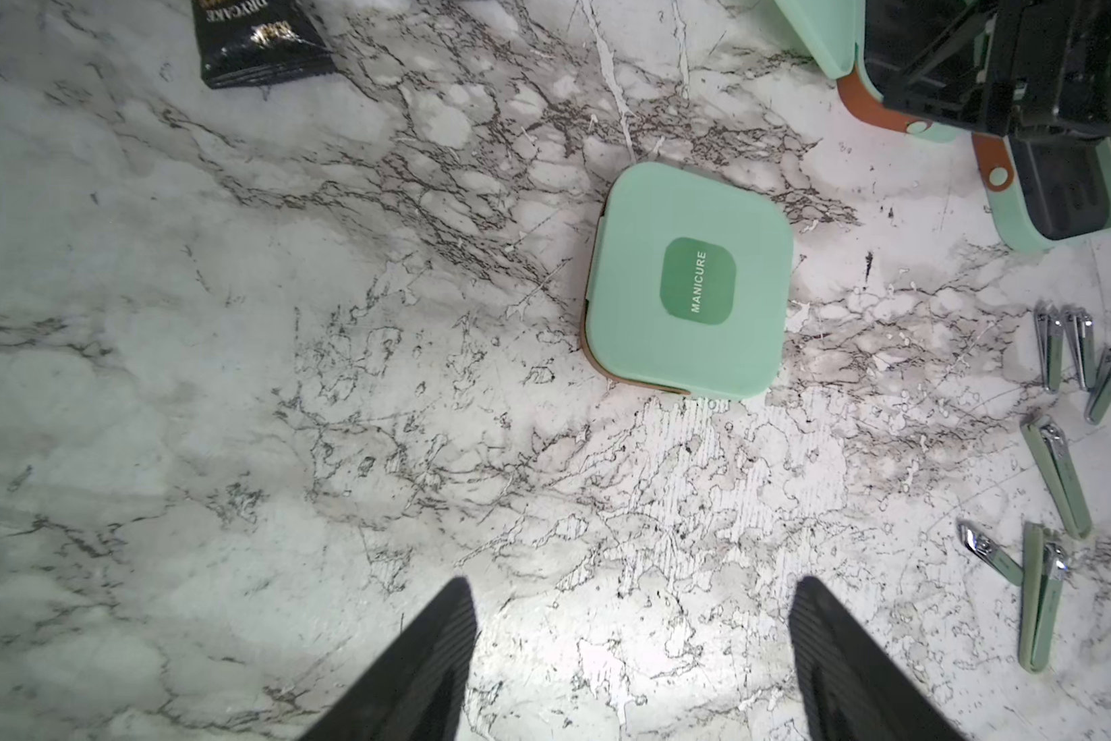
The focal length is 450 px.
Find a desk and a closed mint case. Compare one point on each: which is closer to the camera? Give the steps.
Desk: pixel (243, 422), depth: about 20.0 cm
Closed mint case: pixel (688, 282), depth: about 22.6 cm
Compare the depths: 20.0 < 22.6
Answer: desk
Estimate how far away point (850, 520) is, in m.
0.268
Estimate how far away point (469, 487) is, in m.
0.220
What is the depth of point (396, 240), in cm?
22.2
